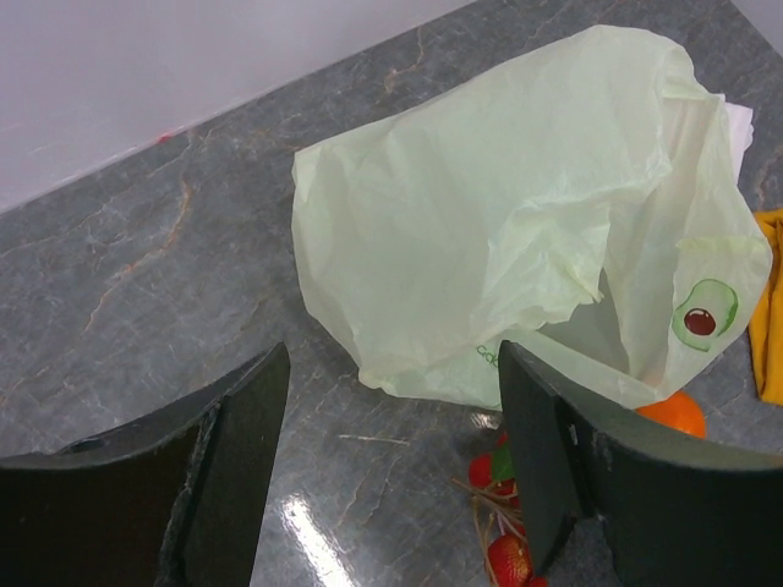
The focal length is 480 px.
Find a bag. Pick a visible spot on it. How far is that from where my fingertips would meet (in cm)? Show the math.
Where the fingertips would meet: at (393, 355), depth: about 14.9 cm
Bag: at (553, 208), depth: about 31.3 cm
Forward = object depth - fingertip depth = 31.3 - 14.9 = 16.4 cm
Right of the fingertips: about 10.3 cm
Down from the fingertips: about -7.5 cm
Distance = sqrt(forward^2 + right^2 + down^2) = sqrt(16.4^2 + 10.3^2 + (-7.5)^2) = 20.8 cm
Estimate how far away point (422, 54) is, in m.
0.58
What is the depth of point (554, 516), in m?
0.10
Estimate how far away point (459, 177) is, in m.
0.33
